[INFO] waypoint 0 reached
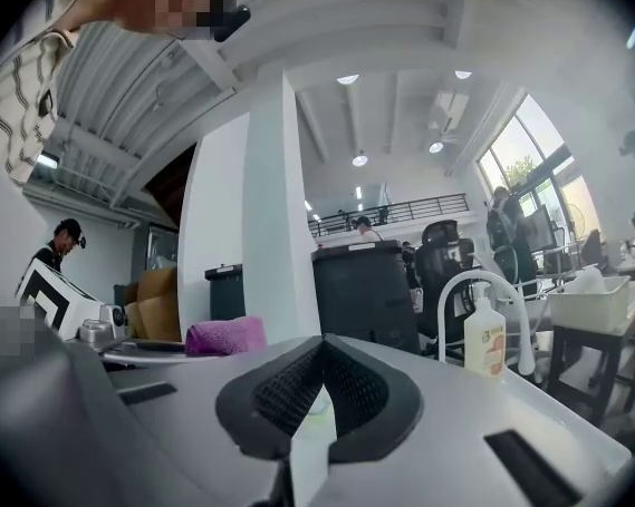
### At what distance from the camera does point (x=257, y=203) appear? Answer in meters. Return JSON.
{"result_m": 0.64}

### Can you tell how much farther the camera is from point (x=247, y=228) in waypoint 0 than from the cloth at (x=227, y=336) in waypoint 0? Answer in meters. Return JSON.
{"result_m": 0.50}

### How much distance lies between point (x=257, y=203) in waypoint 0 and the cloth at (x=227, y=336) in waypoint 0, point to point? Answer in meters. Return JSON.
{"result_m": 0.60}

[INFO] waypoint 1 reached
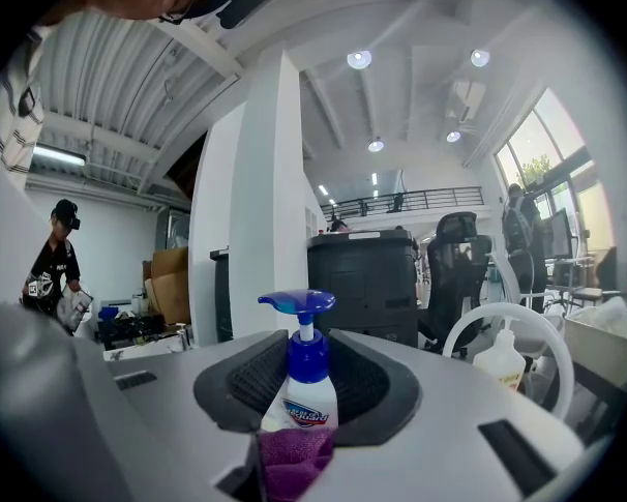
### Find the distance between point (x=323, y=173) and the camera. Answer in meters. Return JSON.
{"result_m": 6.00}

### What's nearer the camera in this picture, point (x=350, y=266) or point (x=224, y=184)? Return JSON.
{"result": "point (x=350, y=266)"}

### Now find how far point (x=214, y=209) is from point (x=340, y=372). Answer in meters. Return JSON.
{"result_m": 1.48}

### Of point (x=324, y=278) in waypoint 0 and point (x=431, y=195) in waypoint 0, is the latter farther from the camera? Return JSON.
{"result": true}

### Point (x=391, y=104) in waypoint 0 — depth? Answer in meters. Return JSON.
{"result_m": 3.62}

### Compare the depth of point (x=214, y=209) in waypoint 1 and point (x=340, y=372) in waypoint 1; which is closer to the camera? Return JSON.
{"result": "point (x=340, y=372) in waypoint 1"}

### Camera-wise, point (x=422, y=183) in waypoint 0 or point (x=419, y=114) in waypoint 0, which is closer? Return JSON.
{"result": "point (x=419, y=114) in waypoint 0"}

